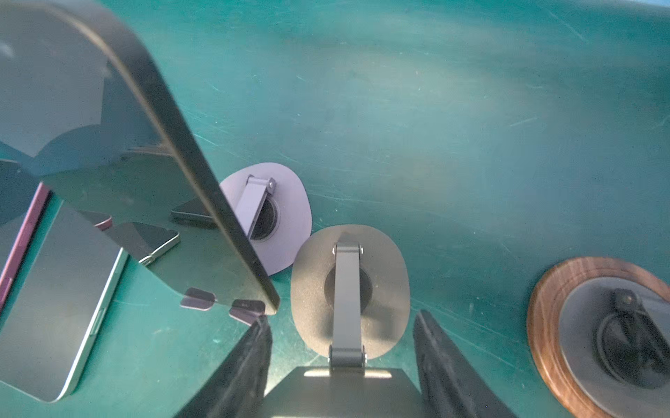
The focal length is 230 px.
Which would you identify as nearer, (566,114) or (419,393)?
(419,393)

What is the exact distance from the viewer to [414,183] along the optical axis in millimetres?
179

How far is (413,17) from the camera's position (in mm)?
217

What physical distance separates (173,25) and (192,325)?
10.77 inches

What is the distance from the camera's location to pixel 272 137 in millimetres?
202

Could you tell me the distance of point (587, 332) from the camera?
13.6 centimetres

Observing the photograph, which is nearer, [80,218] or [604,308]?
[604,308]

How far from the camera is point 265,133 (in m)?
0.203

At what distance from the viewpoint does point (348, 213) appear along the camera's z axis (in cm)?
17.9

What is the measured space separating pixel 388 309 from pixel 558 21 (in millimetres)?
264

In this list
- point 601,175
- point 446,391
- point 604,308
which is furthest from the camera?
point 601,175

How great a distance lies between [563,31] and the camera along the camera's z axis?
19.8cm

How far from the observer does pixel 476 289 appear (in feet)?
0.517

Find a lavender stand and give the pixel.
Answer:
(286,217)

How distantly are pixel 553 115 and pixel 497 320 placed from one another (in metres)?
0.150

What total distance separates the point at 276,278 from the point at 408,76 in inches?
7.40

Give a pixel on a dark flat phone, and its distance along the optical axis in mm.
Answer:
(64, 303), 178 mm

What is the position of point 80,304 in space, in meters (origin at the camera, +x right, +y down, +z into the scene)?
(-0.193, 0.079, 0.176)

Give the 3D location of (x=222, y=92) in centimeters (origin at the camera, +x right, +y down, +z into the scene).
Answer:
(-10.7, -8.7, 21.8)
